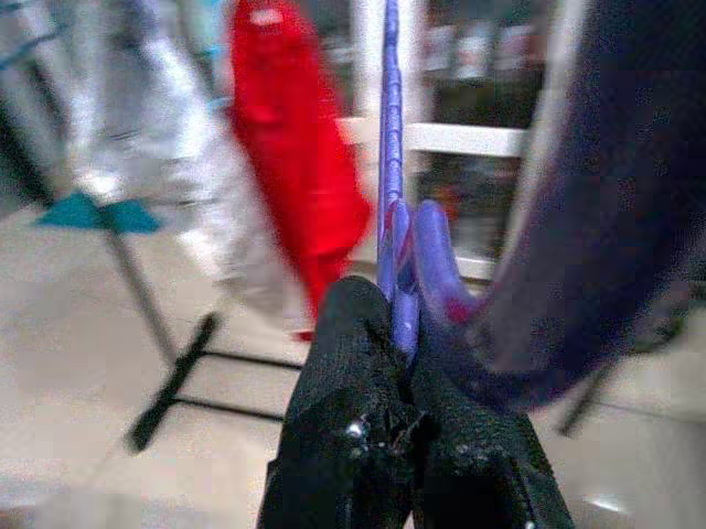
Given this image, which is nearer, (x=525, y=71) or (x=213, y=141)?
(x=213, y=141)

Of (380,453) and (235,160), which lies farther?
(235,160)

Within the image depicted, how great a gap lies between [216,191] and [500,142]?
69.0 cm

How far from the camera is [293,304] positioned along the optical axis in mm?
726

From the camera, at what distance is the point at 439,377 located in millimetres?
69

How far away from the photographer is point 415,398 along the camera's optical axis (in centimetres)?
6.7

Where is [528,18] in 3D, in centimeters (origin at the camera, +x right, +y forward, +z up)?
(33.8, 85.6, 46.7)

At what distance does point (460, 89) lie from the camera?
0.97 m

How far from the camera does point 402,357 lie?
73 millimetres

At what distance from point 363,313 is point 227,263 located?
565mm

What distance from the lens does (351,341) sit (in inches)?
2.73

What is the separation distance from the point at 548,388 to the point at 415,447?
0.068 feet

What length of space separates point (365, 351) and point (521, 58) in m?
0.98

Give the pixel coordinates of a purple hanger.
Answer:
[388, 177]

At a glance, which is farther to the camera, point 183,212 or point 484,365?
point 183,212

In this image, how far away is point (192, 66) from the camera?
487mm

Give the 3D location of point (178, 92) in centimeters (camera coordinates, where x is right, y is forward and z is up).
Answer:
(-18.1, 46.1, 17.4)

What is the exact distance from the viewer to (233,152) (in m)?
0.53
